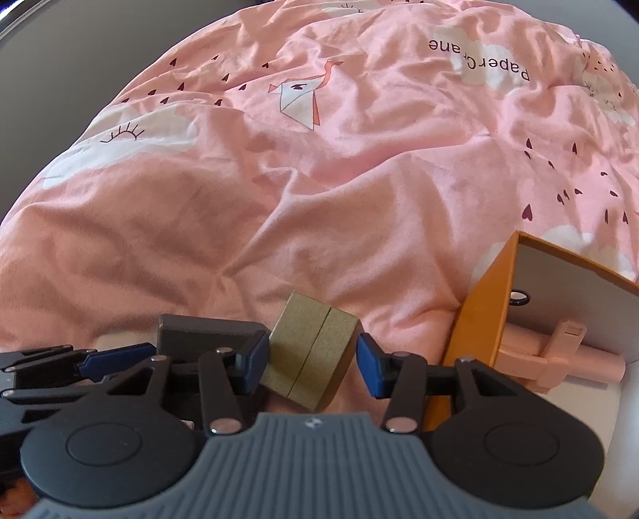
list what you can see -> Pink bedding with bird, cloud and drop prints, a tan block, an open orange box with a pink item in it, a dark grey object, a grey wall and the gripper.
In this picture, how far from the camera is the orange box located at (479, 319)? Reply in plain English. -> The orange box located at (479, 319) appears at a camera distance of 150 millimetres.
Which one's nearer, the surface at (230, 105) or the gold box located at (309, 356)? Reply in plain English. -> When the surface at (230, 105) and the gold box located at (309, 356) are compared by distance to the camera, the closer is the gold box located at (309, 356).
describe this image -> A black and grey gripper with blue fingertips holds a tan block over pink printed bedding, next to an open orange box with a pink object inside.
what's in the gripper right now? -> a tan, gold-colored block with a seam
